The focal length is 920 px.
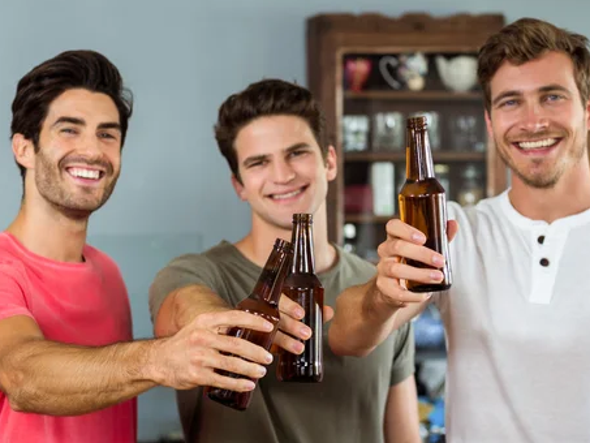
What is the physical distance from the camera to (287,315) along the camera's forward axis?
1298 mm

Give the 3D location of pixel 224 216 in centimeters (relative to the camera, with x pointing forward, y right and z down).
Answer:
(334, -25, -2)

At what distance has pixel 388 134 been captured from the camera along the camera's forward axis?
3.34m

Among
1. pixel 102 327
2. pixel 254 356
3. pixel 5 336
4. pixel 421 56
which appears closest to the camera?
pixel 254 356

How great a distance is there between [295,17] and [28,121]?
1873mm

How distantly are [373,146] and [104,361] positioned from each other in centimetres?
221

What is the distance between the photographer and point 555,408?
57.5 inches

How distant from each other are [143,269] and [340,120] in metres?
0.87

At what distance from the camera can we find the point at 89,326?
5.34 feet

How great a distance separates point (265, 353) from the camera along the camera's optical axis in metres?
1.11

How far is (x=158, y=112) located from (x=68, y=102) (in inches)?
66.0

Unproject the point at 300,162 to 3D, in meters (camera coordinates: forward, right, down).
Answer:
(1.72, 0.01, -0.11)

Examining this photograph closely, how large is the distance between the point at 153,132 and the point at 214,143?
8.7 inches

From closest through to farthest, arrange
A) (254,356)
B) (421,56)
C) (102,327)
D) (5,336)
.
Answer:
(254,356), (5,336), (102,327), (421,56)

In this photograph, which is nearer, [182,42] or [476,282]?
[476,282]

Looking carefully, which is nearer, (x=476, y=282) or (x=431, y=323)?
(x=476, y=282)

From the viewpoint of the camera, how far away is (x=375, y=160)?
3334 mm

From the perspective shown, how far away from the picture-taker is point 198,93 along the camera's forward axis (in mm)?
3338

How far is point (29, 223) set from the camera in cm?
164

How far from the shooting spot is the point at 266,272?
51.1 inches

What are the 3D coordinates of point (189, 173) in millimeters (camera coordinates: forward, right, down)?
(3325, -378, -171)

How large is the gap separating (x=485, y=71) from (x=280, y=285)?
607 millimetres

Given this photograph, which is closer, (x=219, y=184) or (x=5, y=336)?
(x=5, y=336)
